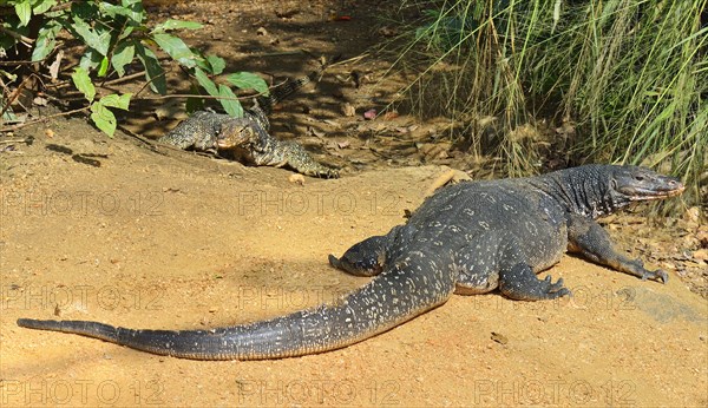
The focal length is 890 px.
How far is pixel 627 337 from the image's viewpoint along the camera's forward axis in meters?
5.80

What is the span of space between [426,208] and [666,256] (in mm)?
2384

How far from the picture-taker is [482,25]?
7758 mm

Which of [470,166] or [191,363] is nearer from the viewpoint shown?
[191,363]

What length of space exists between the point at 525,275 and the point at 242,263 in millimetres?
1934

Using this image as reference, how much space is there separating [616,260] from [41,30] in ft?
15.6

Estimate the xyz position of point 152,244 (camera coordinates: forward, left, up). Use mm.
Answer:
(5973, 1357, -275)

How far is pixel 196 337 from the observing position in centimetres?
474

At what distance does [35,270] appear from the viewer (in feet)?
17.9

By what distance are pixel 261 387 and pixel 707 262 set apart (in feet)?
14.9

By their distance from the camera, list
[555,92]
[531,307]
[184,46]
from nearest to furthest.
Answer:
[531,307], [184,46], [555,92]

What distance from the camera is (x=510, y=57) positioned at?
7.94 meters

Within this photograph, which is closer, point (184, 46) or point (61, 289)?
point (61, 289)

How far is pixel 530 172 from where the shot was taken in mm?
8570

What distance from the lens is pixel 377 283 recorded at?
5.39 meters

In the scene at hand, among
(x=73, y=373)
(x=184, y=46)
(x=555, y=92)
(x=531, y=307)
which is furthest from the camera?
(x=555, y=92)

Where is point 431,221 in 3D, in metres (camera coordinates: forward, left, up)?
(6.21, -0.54, -0.12)

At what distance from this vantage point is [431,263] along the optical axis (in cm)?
571

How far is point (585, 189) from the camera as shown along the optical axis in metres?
7.24

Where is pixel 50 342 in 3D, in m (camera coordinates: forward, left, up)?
(4.77, 1.64, -0.75)

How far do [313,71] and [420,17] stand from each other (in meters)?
1.64

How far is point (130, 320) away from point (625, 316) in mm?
3293

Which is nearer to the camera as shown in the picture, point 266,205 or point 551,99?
point 266,205
